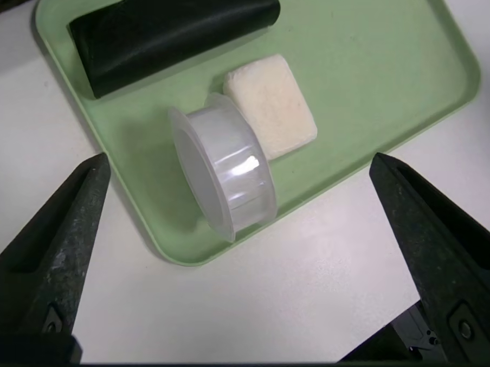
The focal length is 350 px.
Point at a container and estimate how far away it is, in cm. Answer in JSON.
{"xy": [223, 165], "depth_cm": 21.4}
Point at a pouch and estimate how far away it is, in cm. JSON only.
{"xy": [168, 32], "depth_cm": 28.0}
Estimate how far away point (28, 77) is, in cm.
29.4
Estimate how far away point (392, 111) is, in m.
0.350
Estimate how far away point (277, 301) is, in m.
0.316
